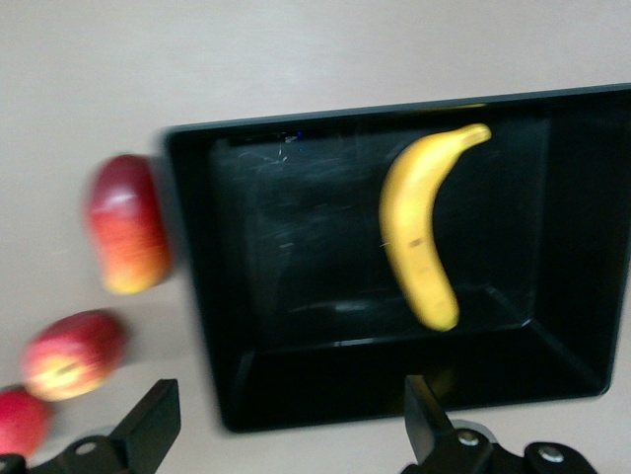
the small round red-and-yellow apple near column 25, row 415 offset from gripper (L/R) ... 277mm to the left
end-effector offset to the banana near column 419, row 170 ... 92mm to the right, 107mm up, 158mm forward
the box near column 314, row 338 horizontal offset from tool tip ... 5mm to the right
